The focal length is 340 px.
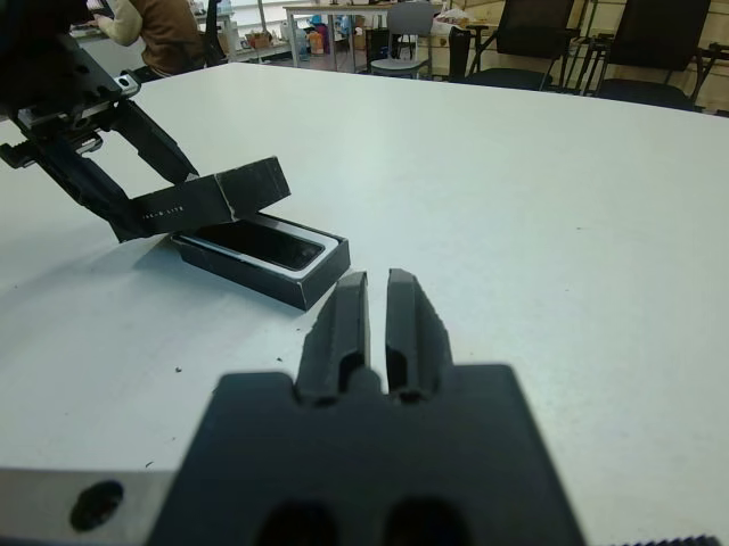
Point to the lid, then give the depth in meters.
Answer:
(210, 195), 0.184 meters

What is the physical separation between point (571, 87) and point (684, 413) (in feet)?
7.566

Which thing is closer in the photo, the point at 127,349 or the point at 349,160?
the point at 127,349

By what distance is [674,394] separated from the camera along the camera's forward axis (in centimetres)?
13.8

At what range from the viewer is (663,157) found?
0.331 meters

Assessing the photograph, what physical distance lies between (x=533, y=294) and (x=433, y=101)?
0.426 m

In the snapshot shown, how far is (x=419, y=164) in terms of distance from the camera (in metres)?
0.325

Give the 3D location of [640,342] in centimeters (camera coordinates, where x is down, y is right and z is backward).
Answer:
(2.4, 12.5, -15.9)

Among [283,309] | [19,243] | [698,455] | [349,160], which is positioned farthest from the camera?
[349,160]

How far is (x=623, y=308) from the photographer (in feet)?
0.576

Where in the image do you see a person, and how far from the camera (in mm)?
[158,23], 1595 mm

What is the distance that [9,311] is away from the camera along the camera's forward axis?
190mm

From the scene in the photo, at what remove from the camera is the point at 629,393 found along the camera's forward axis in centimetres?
13.9

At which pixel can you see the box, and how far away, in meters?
(300, 284), 0.174 meters

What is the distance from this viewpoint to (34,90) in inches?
6.87

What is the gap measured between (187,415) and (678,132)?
1.826 ft

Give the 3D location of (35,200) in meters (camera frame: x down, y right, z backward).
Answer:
(-0.082, -0.305, -0.295)

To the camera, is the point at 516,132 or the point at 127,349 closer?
the point at 127,349

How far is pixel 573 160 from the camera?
0.325 metres

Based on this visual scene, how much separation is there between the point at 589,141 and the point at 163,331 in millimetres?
431
